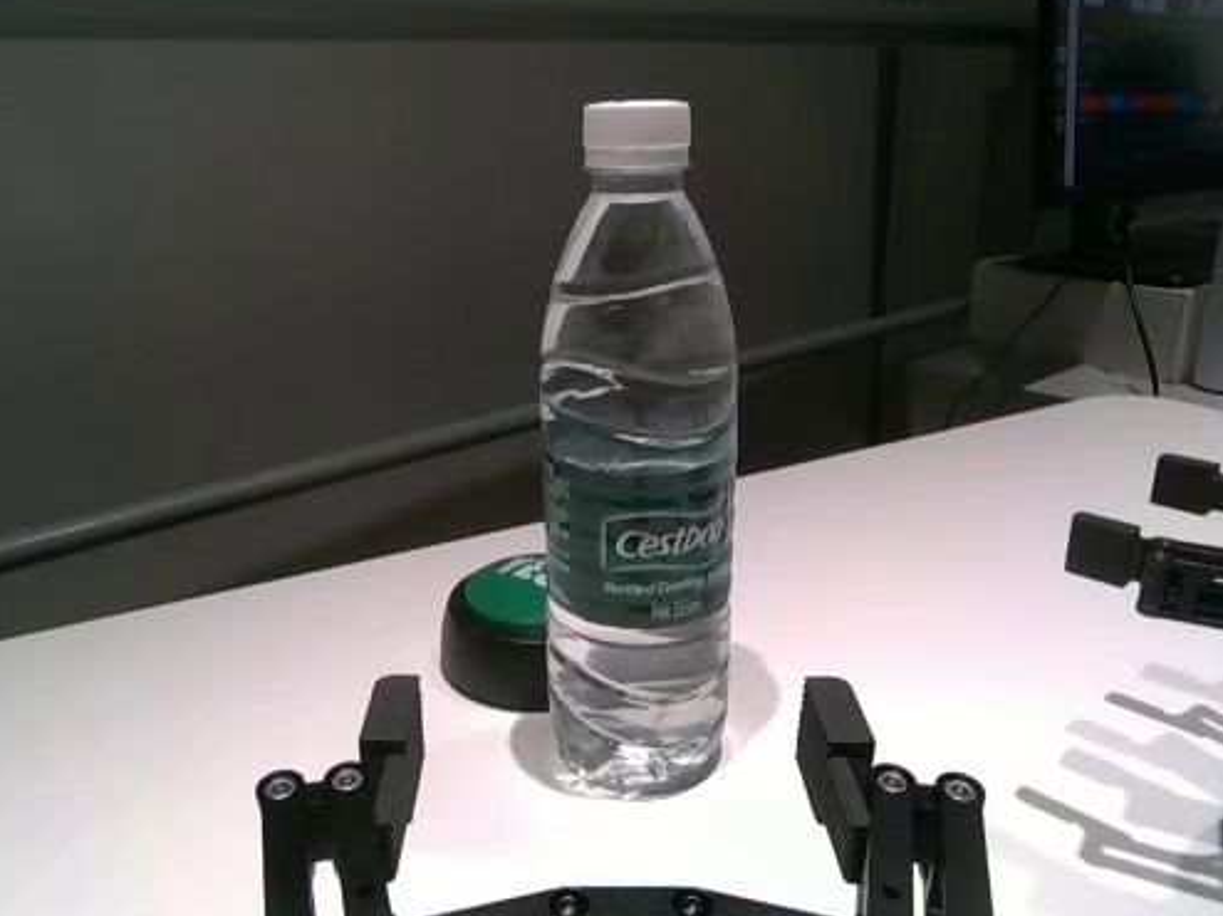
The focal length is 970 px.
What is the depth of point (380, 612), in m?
0.45
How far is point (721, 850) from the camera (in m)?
0.30
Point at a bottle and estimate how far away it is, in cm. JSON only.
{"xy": [637, 332], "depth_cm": 27.9}
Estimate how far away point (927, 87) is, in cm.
136.5
